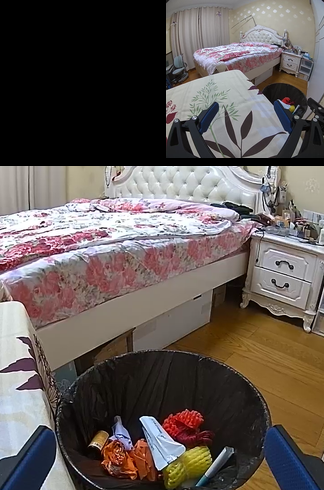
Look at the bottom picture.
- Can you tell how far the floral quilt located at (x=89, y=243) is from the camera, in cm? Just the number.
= 91.2
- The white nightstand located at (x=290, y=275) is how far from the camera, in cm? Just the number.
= 163.4
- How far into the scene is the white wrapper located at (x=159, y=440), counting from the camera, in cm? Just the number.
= 33.9
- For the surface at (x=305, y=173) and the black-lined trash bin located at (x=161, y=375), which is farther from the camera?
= surface at (x=305, y=173)
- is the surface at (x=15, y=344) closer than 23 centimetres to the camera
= No
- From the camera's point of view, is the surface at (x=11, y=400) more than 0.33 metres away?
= No
